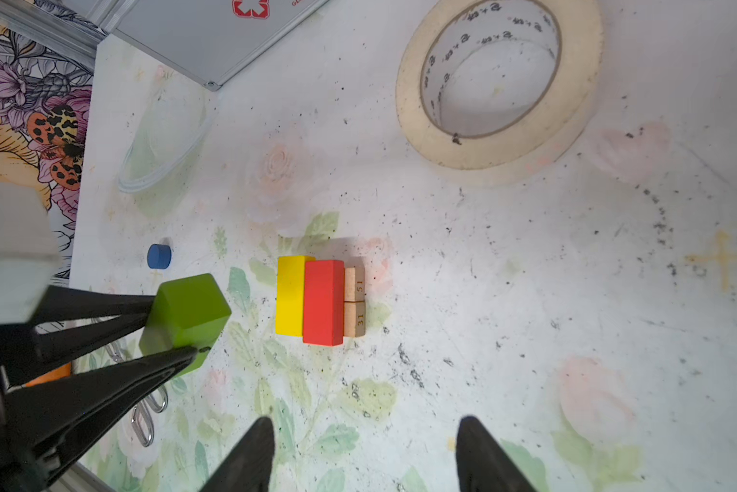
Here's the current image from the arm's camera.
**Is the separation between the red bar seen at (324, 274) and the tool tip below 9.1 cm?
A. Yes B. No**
B

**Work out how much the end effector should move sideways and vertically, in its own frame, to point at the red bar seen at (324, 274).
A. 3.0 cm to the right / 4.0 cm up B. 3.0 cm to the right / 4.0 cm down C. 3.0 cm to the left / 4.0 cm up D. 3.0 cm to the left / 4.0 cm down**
D

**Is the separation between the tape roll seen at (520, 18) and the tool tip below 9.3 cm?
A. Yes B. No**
B

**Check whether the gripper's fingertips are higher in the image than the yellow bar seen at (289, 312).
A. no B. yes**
A

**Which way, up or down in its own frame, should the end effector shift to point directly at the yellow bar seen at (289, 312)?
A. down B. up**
A

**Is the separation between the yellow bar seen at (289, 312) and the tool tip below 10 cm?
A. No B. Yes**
A

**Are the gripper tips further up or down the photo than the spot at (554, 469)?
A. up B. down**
A

